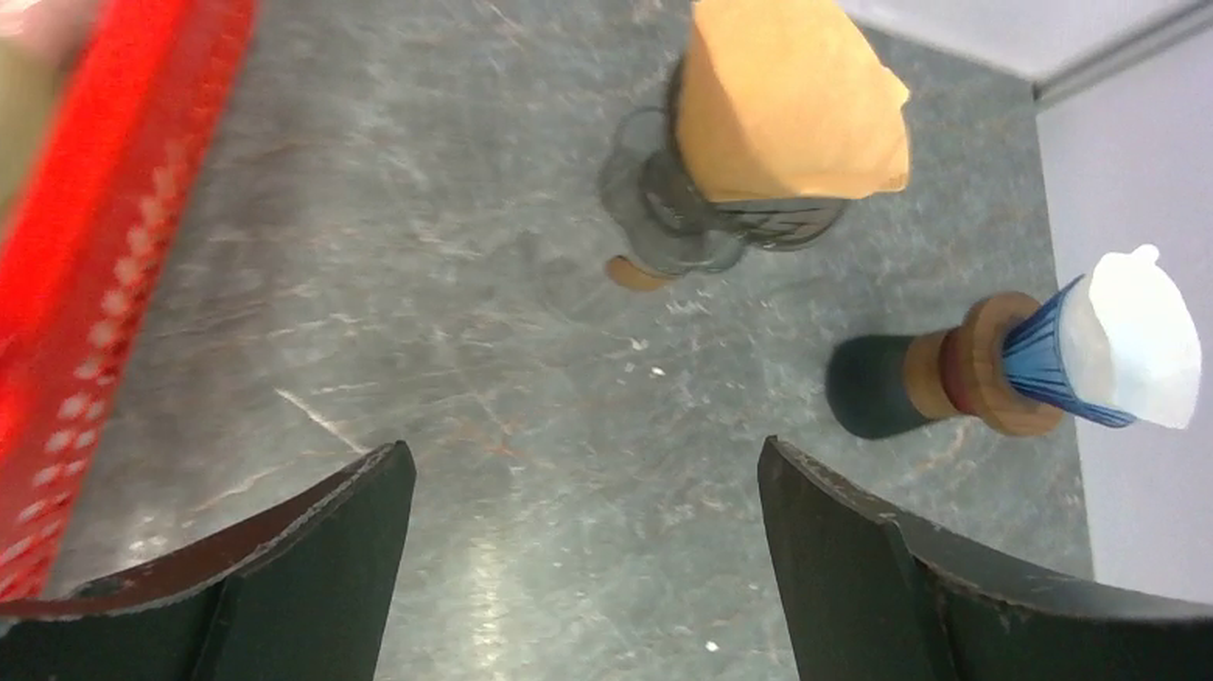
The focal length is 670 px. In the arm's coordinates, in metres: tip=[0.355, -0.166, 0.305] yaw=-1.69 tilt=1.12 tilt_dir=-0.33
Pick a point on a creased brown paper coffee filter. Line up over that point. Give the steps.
Creased brown paper coffee filter: pixel (790, 131)
Where the gripper would land: (400, 493)
Offset right in the image ≈ 0.102 m
Offset up in the image ≈ 0.129 m
Image right, in the arm's axes = (cos(yaw), sin(yaw)) = (cos(-1.69), sin(-1.69)) = (-0.119, -0.993)
Image up, in the arm's axes = (-sin(yaw), cos(yaw)) = (0.993, -0.119)
Move = offset right × image right + offset up × image up = 0.102 × (-0.119, -0.993) + 0.129 × (0.993, -0.119) = (0.116, -0.117) m
Target = tip + move = (0.355, -0.166) + (0.116, -0.117) = (0.471, -0.283) m
Length of the move = √(0.116² + (-0.117)²) = 0.165 m
Lined up already (within 0.02 m)? 0.165 ≥ 0.02, so no
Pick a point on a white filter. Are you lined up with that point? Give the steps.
White filter: pixel (1129, 342)
Where the gripper would land: (400, 493)
Offset right in the image ≈ 0.358 m
Offset up in the image ≈ 0.078 m
Image right, in the arm's axes = (cos(yaw), sin(yaw)) = (cos(-1.69), sin(-1.69)) = (-0.119, -0.993)
Image up, in the arm's axes = (-sin(yaw), cos(yaw)) = (0.993, -0.119)
Move = offset right × image right + offset up × image up = 0.358 × (-0.119, -0.993) + 0.078 × (0.993, -0.119) = (0.035, -0.365) m
Target = tip + move = (0.355, -0.166) + (0.035, -0.365) = (0.390, -0.531) m
Length of the move = √(0.035² + (-0.365)²) = 0.367 m
Lined up (within 0.02 m)? 0.367 ≥ 0.02, so no
